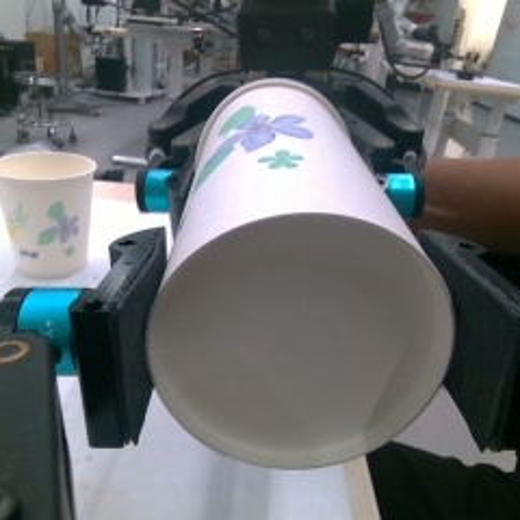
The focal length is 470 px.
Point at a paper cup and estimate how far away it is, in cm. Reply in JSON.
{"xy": [44, 222], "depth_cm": 32.8}
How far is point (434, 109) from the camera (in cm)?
311.6
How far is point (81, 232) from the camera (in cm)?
35.1
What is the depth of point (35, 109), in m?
3.406
